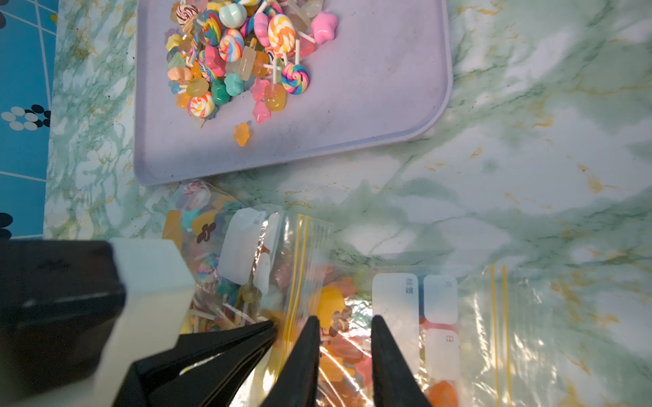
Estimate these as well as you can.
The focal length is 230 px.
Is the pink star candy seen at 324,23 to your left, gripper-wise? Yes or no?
yes

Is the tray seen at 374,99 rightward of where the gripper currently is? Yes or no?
yes

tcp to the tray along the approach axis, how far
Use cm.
around 13.3 centimeters

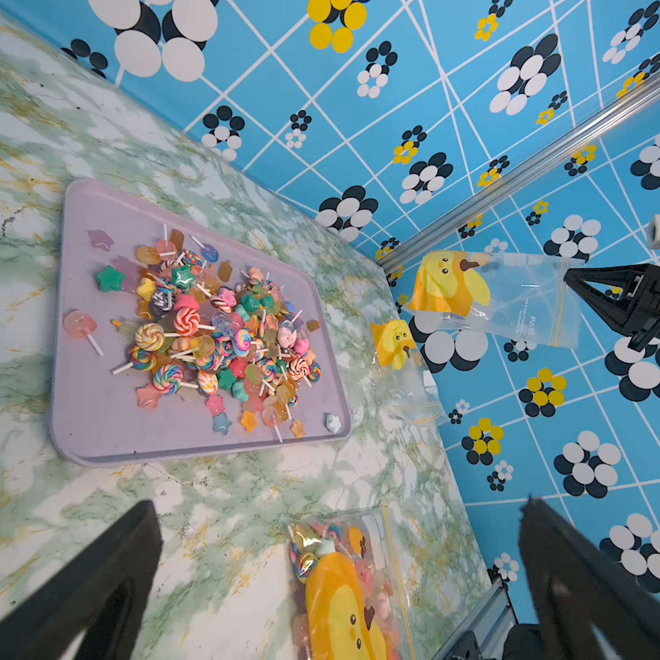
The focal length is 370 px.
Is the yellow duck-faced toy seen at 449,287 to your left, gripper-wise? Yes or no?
no

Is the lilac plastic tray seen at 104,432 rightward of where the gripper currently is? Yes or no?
no

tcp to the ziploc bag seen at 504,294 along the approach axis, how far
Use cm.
around 36.3 centimeters

